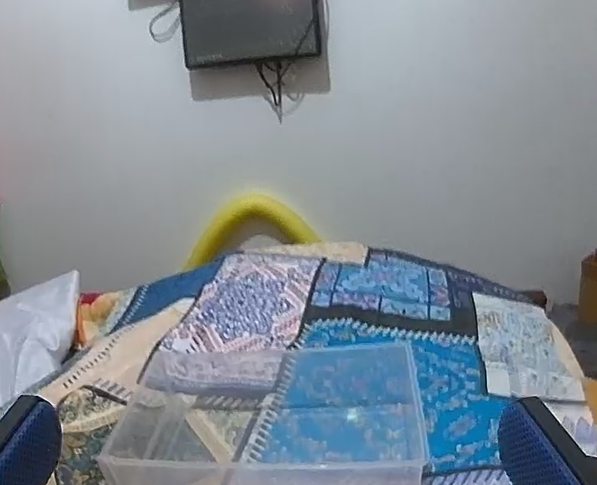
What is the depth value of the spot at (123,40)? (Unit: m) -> 1.467 m
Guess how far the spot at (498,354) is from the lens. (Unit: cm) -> 58.7 cm
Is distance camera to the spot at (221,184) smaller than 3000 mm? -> yes
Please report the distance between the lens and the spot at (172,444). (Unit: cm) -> 47.8 cm
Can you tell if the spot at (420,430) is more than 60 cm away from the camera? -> no
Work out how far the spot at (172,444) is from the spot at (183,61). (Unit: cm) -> 125.9 cm
